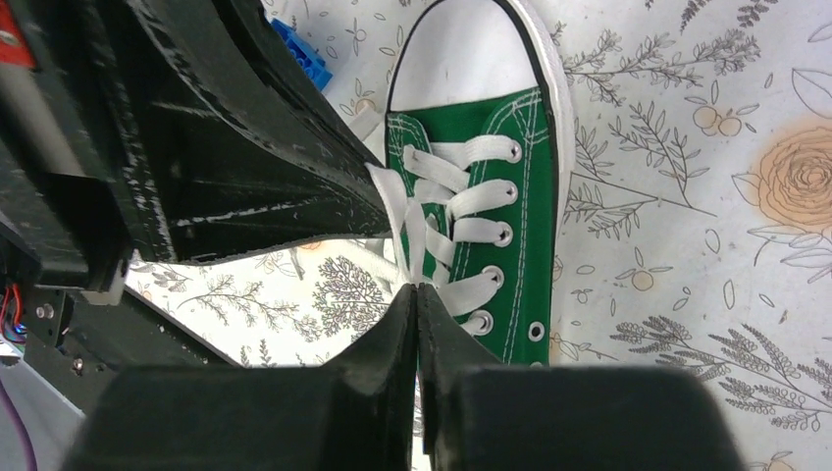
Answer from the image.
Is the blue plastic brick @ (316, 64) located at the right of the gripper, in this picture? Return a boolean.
false
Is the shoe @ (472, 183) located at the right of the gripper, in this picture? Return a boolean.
true
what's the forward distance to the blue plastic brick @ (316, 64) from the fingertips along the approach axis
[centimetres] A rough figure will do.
around 14 centimetres
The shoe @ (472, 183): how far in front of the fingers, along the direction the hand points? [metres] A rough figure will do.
around 0.04 metres
